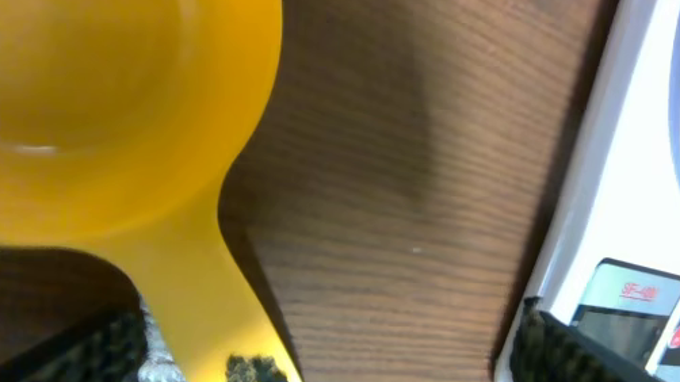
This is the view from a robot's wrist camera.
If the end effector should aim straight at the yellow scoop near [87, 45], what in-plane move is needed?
0.046 m to the left, then 0.058 m up
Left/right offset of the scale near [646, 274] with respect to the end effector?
0.114 m to the right
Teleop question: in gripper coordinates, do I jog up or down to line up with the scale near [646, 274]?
down
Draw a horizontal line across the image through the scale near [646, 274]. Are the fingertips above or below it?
below
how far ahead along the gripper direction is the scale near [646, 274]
0.055 m
